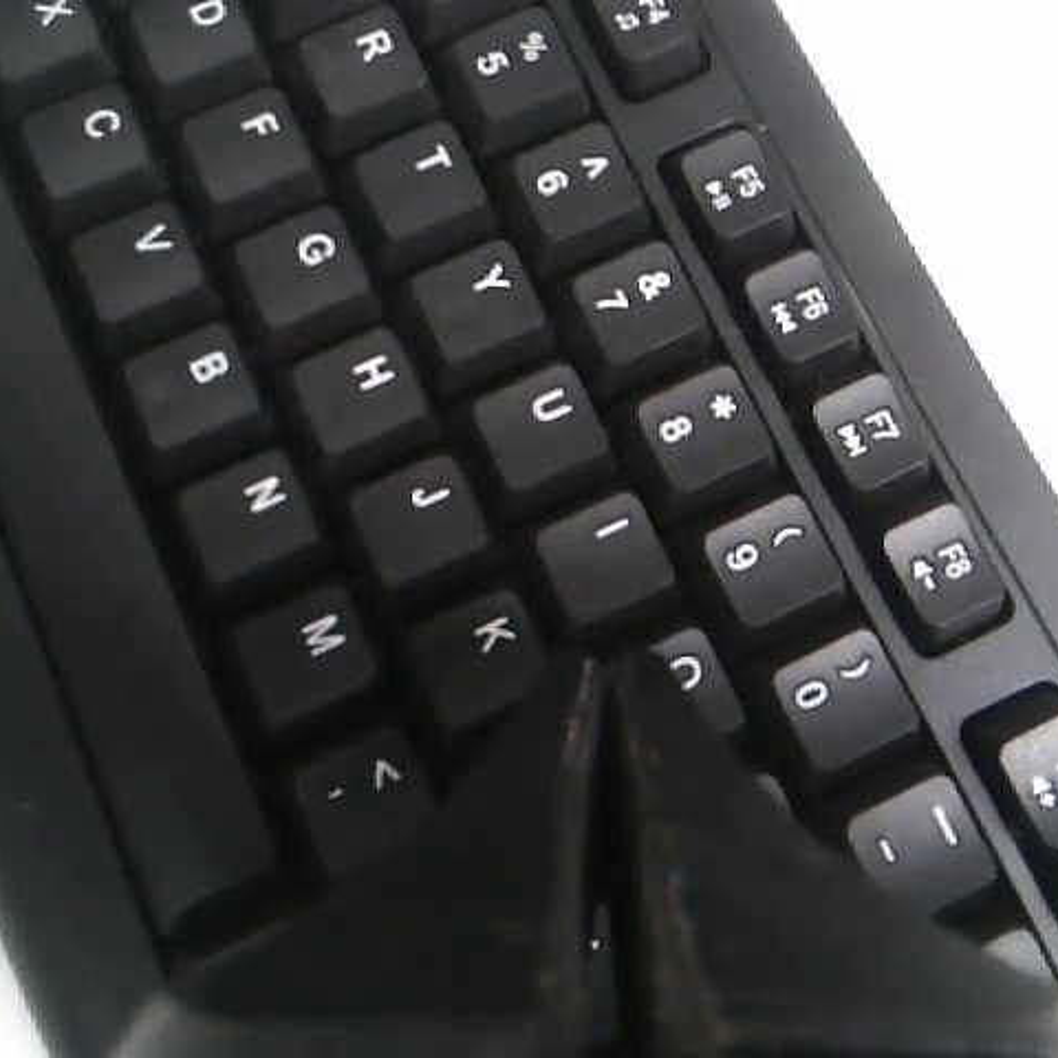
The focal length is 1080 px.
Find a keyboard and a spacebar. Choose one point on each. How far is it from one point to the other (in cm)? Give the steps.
Keyboard: at (369, 353), depth ≈ 14.0 cm
Spacebar: at (188, 821), depth ≈ 12.9 cm
Offset across the image ≈ 6.0 cm
Depth offset = 14.0 − 12.9 = 1.1 cm
Straight-line distance = √(offset across the image² + depth offset²) = √(6.0² + 1.1²) = 6.1 cm
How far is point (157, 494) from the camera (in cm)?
13.8
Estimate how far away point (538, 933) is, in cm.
6.2
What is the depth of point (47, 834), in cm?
13.2
